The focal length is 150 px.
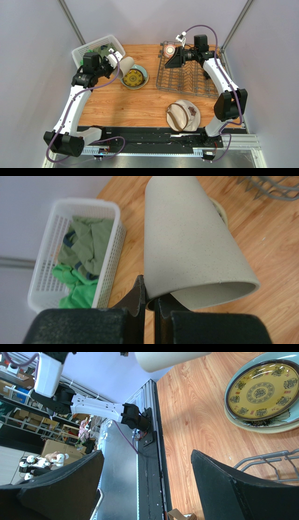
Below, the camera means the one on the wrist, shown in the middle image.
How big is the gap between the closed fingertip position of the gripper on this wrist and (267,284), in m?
0.314

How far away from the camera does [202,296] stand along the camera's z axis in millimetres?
147

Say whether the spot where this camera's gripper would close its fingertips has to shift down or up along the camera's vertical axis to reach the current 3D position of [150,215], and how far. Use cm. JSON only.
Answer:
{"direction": "up", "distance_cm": 6.0}

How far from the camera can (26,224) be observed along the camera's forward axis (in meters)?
0.471

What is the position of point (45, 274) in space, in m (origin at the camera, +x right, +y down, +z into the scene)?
(-0.345, 0.043, 0.487)

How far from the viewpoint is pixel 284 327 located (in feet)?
1.021

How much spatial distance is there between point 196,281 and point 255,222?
1.178ft

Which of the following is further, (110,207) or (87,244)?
(87,244)

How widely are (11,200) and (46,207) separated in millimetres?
82

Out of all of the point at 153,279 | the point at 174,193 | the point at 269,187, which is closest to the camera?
the point at 153,279

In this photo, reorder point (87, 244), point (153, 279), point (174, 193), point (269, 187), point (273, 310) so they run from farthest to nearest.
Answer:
point (87, 244) > point (269, 187) > point (273, 310) > point (174, 193) > point (153, 279)

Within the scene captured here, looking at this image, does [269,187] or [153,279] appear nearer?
[153,279]

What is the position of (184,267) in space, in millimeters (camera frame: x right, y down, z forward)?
(20, 3, 92)

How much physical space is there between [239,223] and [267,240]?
0.234 feet

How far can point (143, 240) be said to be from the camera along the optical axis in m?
0.458

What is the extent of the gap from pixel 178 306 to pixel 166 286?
1.8 cm

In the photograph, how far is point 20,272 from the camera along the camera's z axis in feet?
1.774

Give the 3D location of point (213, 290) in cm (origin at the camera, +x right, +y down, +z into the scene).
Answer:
(5.8, 2.8, 14.4)

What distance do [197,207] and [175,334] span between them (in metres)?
0.110

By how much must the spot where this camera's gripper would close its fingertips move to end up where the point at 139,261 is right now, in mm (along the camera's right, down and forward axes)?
(-35, -19, 305)

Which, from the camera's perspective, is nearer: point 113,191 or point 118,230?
point 118,230

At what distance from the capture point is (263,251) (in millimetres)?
339

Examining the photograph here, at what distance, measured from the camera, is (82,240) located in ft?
1.535

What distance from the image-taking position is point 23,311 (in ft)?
1.848

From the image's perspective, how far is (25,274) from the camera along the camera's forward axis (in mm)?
557

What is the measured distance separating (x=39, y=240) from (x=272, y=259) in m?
0.699

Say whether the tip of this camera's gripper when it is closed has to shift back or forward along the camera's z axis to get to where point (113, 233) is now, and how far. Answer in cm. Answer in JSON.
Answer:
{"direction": "forward", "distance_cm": 22.2}
